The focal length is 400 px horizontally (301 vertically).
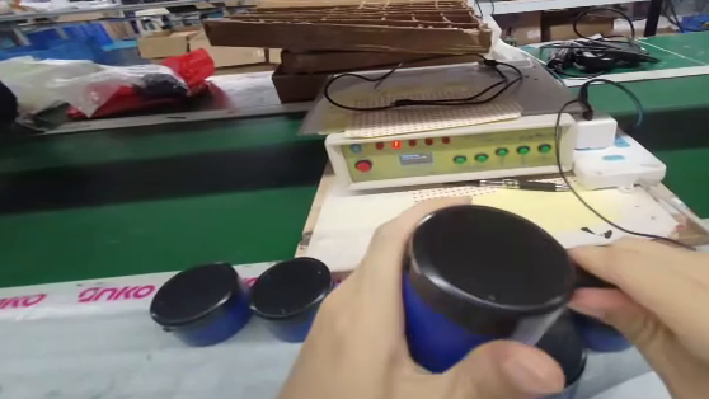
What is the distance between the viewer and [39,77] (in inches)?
37.33

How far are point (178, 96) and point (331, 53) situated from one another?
36.8cm

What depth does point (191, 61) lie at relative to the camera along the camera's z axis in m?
0.957

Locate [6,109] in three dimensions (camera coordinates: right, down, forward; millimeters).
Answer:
(-661, -237, 868)

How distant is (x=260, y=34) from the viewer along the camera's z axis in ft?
2.074

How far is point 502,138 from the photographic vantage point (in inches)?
15.48

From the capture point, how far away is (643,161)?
0.381 m

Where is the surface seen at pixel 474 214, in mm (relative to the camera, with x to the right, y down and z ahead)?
(47, 8, 162)

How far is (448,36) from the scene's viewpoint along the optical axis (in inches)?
22.97

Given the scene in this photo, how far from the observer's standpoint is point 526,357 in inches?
4.75

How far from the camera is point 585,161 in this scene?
40.2cm

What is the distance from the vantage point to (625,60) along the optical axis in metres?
0.669

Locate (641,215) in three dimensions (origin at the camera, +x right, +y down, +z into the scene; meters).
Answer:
(0.268, 0.027, 0.358)
